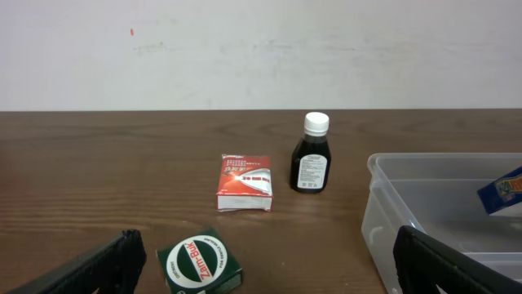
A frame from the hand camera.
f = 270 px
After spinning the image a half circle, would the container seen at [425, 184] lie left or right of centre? Left
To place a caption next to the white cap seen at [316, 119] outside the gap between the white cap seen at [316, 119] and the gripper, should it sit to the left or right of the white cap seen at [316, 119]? Right
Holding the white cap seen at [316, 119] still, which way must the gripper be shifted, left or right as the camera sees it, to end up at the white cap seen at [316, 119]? Right
